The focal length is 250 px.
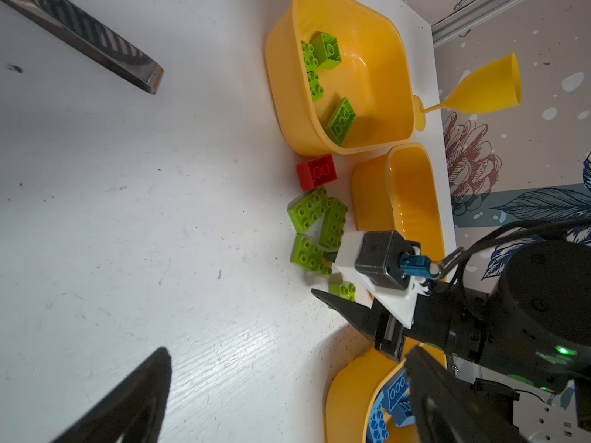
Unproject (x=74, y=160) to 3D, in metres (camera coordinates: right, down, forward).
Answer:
(-0.153, -0.040, 0.167)

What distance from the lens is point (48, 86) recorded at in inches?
6.29

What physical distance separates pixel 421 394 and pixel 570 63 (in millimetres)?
783

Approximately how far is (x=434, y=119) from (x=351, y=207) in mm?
431

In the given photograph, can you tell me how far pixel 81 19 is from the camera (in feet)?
0.521

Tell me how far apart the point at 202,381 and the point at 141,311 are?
0.082 metres

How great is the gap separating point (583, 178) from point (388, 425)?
2.023 feet

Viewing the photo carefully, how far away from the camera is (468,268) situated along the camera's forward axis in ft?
2.412

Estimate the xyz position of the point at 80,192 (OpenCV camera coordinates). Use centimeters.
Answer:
(-15.0, -1.9, 16.9)

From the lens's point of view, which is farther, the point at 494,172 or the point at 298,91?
the point at 494,172

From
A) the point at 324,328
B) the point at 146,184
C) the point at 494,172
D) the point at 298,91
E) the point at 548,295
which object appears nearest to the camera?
the point at 548,295

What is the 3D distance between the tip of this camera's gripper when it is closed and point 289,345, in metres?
0.211

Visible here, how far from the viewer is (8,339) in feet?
0.476

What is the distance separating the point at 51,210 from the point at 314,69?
30.2 centimetres

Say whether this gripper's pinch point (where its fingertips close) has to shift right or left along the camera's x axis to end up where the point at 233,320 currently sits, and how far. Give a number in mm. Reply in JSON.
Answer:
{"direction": "left", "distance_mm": 57}

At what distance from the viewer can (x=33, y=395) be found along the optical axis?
5.96 inches

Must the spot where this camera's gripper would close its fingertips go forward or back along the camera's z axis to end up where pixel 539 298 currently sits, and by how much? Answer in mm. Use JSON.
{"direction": "forward", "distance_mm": 51}

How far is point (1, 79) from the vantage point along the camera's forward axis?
5.73 inches

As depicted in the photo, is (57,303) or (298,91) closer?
(57,303)

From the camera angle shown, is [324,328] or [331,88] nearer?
[324,328]

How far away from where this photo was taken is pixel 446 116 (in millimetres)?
714

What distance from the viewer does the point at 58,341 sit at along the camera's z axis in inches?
6.28

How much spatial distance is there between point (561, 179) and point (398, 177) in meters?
0.417

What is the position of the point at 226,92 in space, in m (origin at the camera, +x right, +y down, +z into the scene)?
(-0.070, -0.121, 0.247)

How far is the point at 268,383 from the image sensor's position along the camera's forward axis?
26.7 cm

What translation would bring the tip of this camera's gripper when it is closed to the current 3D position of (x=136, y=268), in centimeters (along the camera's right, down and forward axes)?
(-12.0, -1.5, 9.5)

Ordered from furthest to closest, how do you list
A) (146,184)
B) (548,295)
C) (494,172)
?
1. (494,172)
2. (146,184)
3. (548,295)
